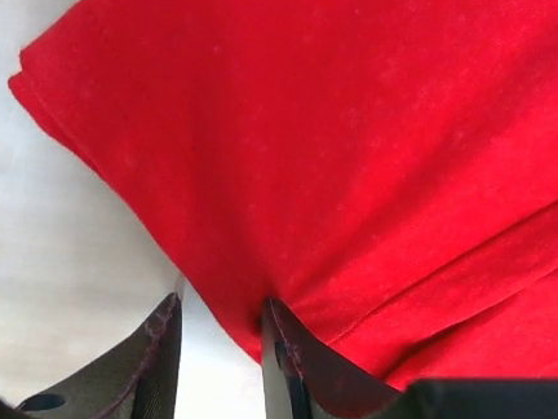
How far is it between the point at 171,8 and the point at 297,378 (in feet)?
0.27

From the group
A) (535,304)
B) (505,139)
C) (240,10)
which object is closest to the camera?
(240,10)

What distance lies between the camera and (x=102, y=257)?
13.8 cm

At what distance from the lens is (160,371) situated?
9.4cm

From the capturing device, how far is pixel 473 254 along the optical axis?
0.497 ft

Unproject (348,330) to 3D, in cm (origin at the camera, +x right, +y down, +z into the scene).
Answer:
(2.1, 3.7, 15.5)

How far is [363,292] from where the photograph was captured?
0.15 meters

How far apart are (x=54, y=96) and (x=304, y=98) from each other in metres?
0.06

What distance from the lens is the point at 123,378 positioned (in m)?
0.08

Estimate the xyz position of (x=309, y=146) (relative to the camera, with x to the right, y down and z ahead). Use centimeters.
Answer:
(0.7, -1.5, 12.9)

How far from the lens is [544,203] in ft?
0.49

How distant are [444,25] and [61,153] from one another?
0.315 ft

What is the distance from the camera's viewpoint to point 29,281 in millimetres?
138

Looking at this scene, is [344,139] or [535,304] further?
[535,304]

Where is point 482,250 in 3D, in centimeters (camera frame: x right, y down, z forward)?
(5.9, 1.2, 15.1)

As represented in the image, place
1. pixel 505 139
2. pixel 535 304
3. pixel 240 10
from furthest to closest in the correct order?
1. pixel 535 304
2. pixel 505 139
3. pixel 240 10

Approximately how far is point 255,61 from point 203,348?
0.287ft

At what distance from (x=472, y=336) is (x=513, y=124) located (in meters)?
0.07

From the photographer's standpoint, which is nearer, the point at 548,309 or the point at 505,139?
the point at 505,139

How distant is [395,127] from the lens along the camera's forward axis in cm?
13.0

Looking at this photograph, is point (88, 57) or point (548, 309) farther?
point (548, 309)

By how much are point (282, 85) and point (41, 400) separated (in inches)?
3.35

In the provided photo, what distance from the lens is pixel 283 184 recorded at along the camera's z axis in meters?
0.13
